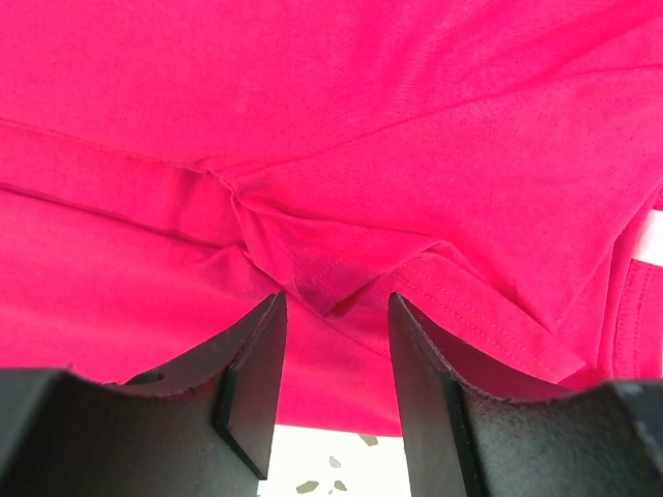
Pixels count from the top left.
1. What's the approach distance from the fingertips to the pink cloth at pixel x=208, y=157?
5.3 cm
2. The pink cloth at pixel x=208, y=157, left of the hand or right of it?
left
